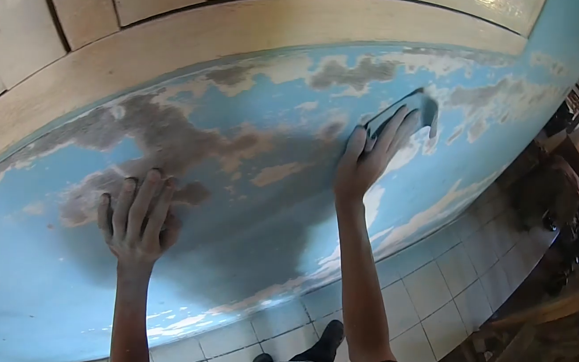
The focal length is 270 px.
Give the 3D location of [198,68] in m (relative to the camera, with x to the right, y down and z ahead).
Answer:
(-0.065, -0.084, 0.180)

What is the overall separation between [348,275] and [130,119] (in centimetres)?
34.3

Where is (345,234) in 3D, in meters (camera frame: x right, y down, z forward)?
(0.082, 0.078, 0.390)

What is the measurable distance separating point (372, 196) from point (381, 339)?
29.7 centimetres

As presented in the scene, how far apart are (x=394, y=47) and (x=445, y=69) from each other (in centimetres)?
11.0

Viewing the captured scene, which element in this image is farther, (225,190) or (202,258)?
(202,258)

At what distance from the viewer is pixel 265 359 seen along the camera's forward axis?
119.2 cm

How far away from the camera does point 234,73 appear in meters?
0.20

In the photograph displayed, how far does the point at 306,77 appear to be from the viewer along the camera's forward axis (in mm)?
229

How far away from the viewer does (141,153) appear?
0.22m

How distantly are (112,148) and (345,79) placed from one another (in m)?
0.22

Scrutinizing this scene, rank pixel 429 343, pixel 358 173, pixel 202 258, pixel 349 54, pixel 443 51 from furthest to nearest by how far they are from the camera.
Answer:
pixel 429 343, pixel 202 258, pixel 358 173, pixel 443 51, pixel 349 54

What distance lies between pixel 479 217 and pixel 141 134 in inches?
92.09

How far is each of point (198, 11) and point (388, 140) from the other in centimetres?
27.6

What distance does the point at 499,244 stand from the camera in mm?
1638

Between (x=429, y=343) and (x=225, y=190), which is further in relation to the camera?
(x=429, y=343)

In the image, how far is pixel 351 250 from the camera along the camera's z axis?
0.38 metres

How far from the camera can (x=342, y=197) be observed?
0.38 metres

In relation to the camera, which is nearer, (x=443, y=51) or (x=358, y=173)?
(x=443, y=51)

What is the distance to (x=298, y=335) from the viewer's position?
1294 millimetres

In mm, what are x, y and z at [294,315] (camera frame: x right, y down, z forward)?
(34, 724, 1356)

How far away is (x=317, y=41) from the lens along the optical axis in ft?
0.66

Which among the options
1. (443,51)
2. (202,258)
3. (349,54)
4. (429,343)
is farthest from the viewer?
(429,343)
